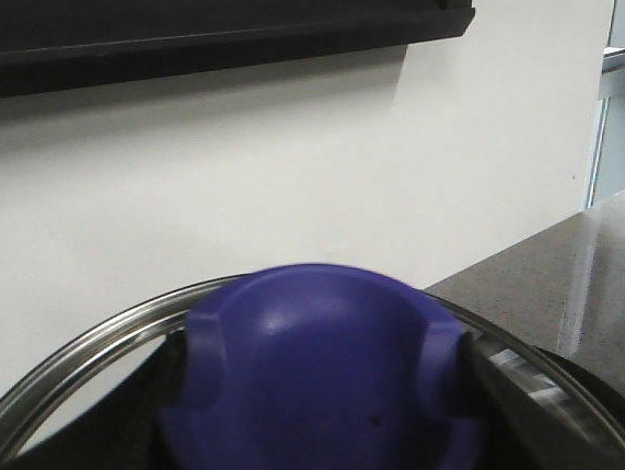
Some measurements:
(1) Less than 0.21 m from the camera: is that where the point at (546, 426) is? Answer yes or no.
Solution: Yes.
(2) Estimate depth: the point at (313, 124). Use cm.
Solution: Approx. 46.4 cm.
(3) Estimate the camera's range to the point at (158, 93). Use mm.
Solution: Approx. 379 mm.
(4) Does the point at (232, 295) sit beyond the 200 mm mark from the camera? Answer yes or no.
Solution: No.
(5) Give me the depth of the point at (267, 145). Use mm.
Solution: Approx. 446 mm.
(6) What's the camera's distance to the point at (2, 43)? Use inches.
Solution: Approx. 10.6 in.
